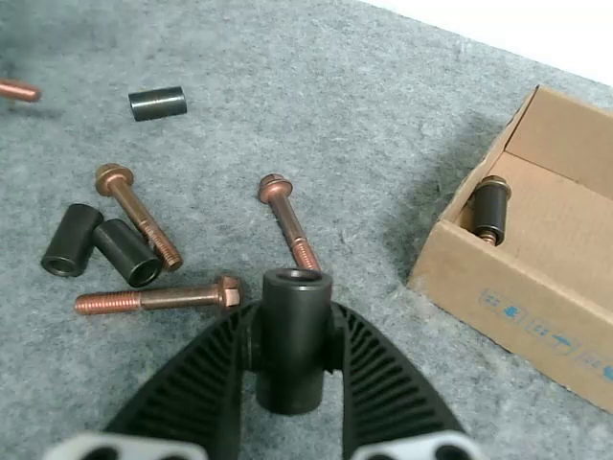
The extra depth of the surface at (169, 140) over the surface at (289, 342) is 16 centimeters.
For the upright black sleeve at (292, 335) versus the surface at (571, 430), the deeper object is the surface at (571, 430).
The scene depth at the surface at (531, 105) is 27 centimeters.
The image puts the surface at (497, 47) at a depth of 40 centimeters.
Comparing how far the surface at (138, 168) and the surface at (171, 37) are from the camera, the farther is the surface at (171, 37).
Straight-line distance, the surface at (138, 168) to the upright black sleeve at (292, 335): 18 centimeters.
